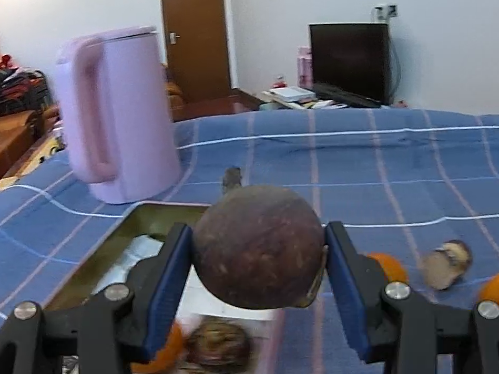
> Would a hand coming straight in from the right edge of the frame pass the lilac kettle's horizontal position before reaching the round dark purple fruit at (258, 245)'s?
No.
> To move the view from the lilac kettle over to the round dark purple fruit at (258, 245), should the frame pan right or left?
Right.
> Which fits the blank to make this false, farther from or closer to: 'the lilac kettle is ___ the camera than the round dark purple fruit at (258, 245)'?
Closer to.
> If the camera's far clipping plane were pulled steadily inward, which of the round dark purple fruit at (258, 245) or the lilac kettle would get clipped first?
The lilac kettle.
